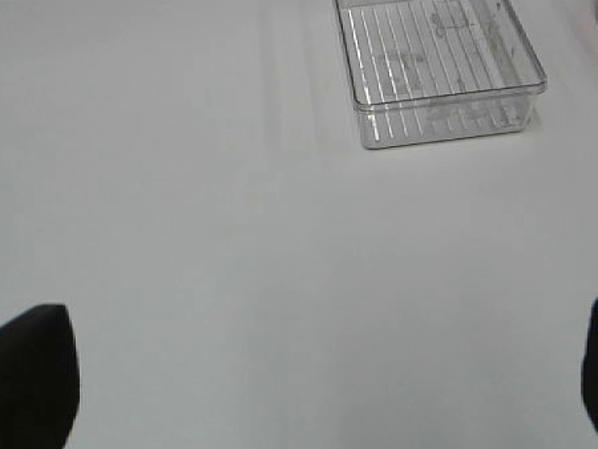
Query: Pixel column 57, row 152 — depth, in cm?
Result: 50.1 cm
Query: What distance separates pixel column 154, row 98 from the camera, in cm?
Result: 52.7 cm
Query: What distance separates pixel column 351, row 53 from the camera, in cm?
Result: 54.0 cm
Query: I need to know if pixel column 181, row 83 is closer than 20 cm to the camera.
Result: No
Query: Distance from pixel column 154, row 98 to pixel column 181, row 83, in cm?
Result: 2.6 cm
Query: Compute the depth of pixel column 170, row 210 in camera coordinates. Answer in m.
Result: 0.458 m
